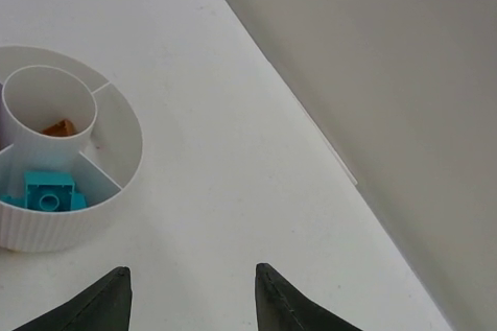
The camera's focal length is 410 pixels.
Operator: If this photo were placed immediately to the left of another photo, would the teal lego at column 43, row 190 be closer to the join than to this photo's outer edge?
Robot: no
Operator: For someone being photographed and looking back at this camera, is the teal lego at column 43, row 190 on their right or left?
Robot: right
